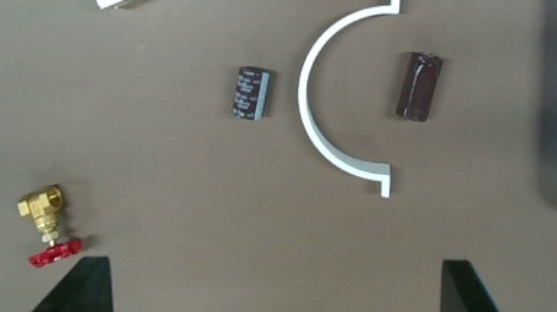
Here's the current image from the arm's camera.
To push the white curved bracket aside, should the gripper travel along the left or right part of the frame? Answer: right
If the hand sits mid-frame, which side of it, left or right, has more room to spare because of the brown cylindrical electrolytic capacitor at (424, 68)? Answer: left
If the white curved bracket switched sides relative to the gripper, would it end up on the camera's left? Answer: yes
